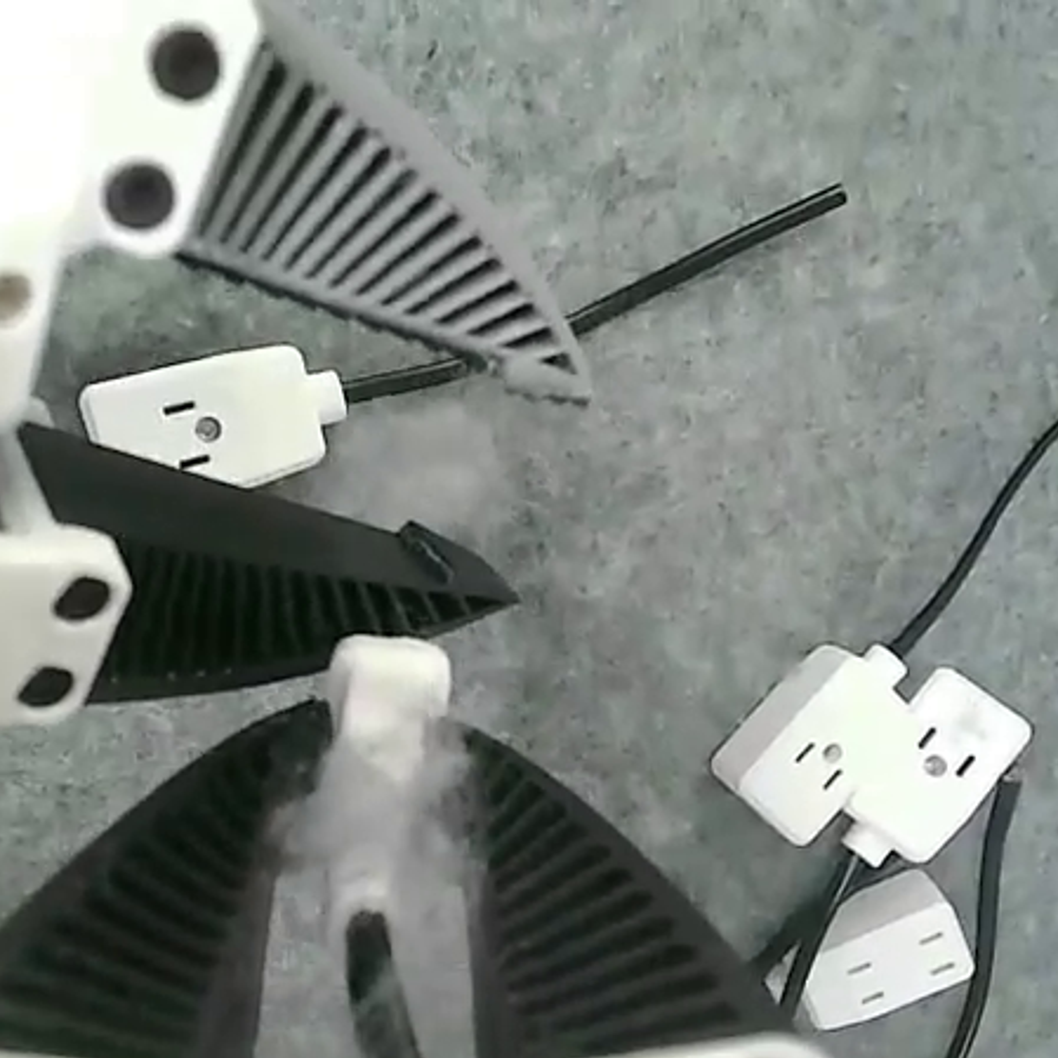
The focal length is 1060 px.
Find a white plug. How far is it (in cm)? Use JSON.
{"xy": [896, 948], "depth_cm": 29.8}
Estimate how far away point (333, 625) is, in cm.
13.5
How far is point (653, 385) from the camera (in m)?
0.272
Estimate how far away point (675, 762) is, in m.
0.294
